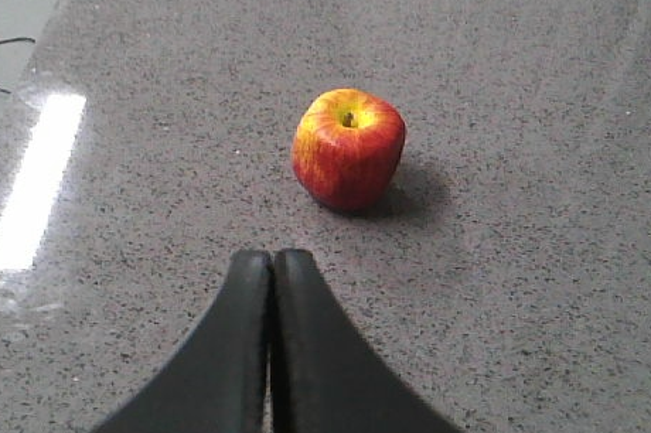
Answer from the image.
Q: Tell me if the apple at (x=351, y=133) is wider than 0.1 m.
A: no
